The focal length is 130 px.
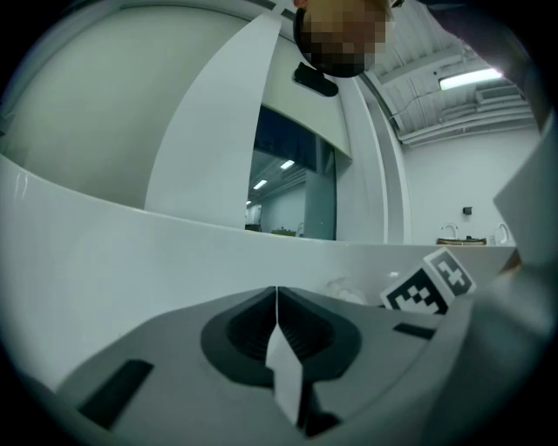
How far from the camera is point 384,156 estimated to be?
127.8 cm

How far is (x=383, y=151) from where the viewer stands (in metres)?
1.286
